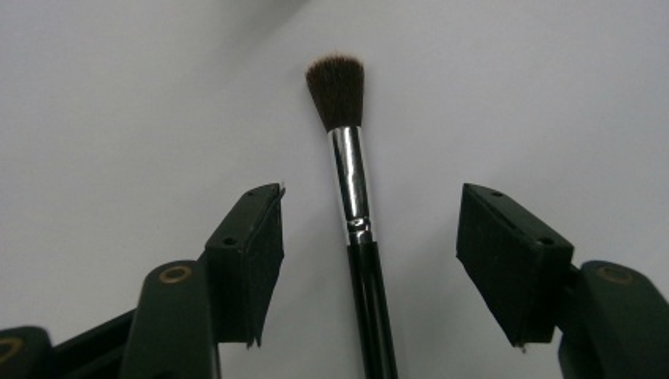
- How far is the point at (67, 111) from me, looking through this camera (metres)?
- It's about 0.159 metres away.
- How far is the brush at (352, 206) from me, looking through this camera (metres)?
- It's about 0.129 metres away.
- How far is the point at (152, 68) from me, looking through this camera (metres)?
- It's about 0.159 metres away.
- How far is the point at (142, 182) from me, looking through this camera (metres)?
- It's about 0.150 metres away.
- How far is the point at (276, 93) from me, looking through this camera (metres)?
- It's about 0.151 metres away.
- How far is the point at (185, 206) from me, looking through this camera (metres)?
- It's about 0.147 metres away.
